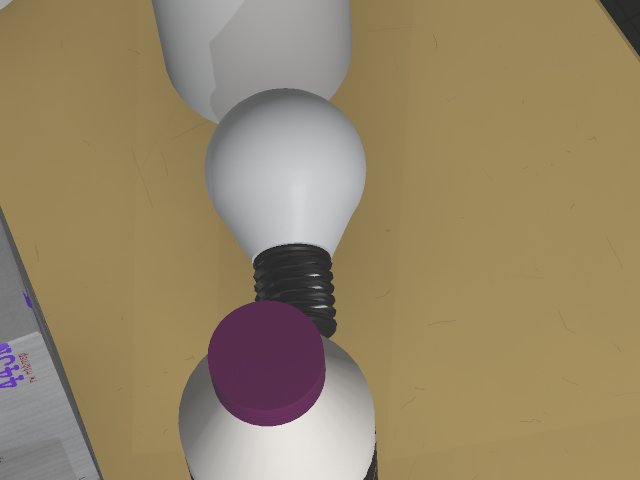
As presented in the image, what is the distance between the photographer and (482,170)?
0.812 meters

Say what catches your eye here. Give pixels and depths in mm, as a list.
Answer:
- bulb (288, 192): 760 mm

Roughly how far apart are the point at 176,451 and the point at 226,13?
143 mm

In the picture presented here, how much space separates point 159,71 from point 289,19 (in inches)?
3.54

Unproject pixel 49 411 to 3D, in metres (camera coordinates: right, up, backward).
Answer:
(-0.071, -0.045, -0.630)

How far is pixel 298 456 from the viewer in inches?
25.09

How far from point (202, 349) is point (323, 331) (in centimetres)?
4.9

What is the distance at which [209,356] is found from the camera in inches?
24.28

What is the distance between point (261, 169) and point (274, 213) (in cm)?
1.5

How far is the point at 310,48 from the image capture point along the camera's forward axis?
780mm

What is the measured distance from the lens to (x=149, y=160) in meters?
0.818

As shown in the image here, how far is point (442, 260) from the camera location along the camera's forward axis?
79.9cm

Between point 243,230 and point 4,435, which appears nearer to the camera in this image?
point 4,435

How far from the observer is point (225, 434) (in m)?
0.637

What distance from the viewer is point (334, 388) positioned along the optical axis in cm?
64.0

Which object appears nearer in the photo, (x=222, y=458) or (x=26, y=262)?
(x=222, y=458)

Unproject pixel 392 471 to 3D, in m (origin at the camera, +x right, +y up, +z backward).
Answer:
(0.023, -0.074, -0.771)

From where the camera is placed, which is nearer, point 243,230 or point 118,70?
point 243,230
